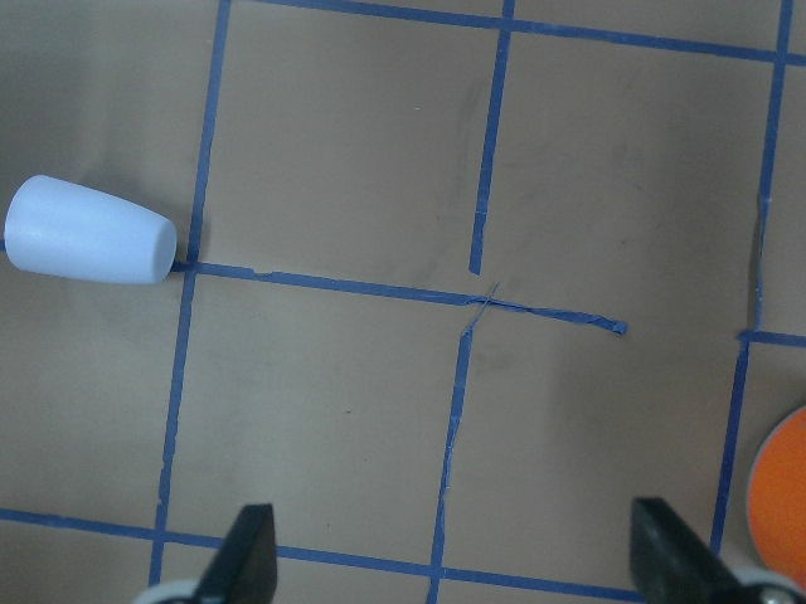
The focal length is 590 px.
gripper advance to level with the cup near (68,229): 28.6 centimeters
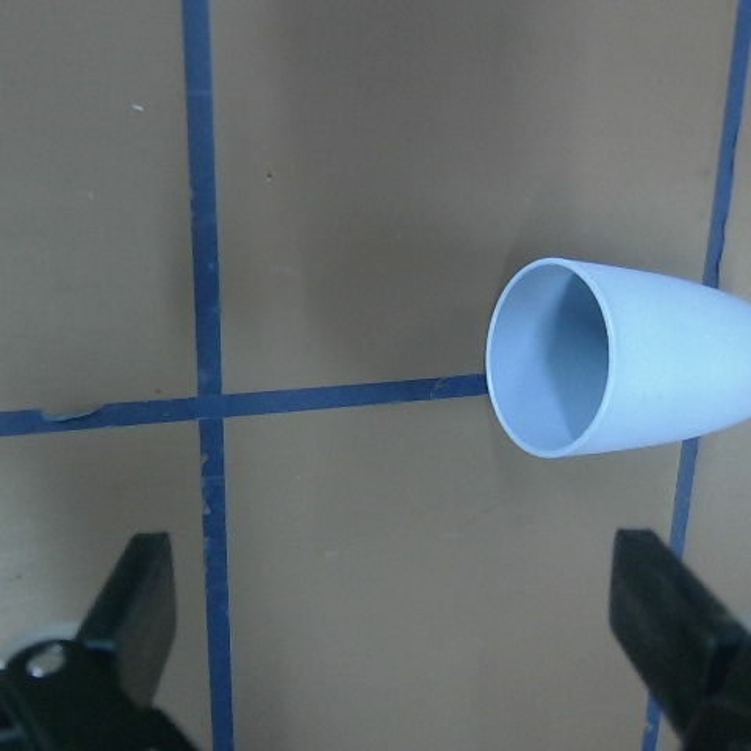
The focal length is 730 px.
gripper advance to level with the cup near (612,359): 10.3 centimeters
